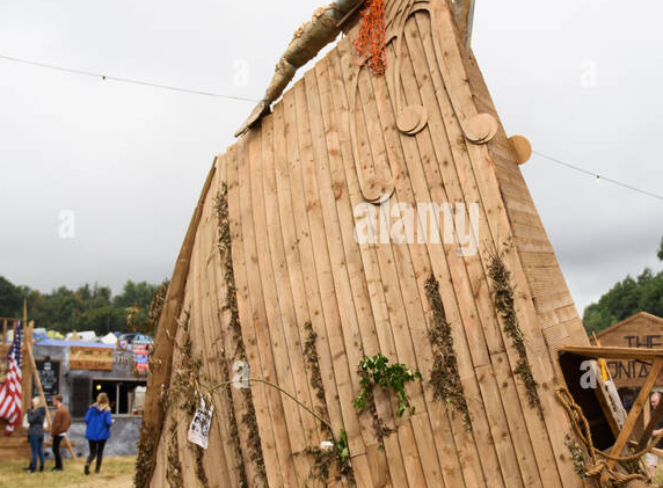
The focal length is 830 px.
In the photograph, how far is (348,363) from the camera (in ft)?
20.7

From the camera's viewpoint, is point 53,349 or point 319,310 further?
point 53,349

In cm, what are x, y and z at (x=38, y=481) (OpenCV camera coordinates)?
(-578, 475, 1699)

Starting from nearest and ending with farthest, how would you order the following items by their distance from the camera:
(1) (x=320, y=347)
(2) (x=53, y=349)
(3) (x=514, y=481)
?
1. (3) (x=514, y=481)
2. (1) (x=320, y=347)
3. (2) (x=53, y=349)

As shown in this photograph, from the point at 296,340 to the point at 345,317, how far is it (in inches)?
20.3

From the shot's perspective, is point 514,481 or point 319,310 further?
point 319,310

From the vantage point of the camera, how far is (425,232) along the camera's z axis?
613 centimetres

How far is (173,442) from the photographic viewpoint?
25.0 ft

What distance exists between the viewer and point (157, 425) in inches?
316

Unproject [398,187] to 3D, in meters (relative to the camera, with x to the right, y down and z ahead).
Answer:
(0.52, -0.43, 6.31)

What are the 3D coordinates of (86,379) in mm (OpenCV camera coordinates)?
(-9877, 5561, 34691)

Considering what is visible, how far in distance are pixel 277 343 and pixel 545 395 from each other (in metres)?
2.28

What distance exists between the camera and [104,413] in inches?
734

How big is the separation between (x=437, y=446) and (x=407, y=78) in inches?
112

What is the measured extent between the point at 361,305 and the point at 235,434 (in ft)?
5.39

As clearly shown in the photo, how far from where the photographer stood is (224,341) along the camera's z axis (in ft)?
23.5

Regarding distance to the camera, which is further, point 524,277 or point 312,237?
point 312,237

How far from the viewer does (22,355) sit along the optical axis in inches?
880

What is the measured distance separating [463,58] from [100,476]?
47.8ft

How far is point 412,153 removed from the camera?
6.31 meters

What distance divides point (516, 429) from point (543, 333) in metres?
0.69

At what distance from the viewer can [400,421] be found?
19.5 feet

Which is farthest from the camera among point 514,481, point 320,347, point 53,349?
point 53,349
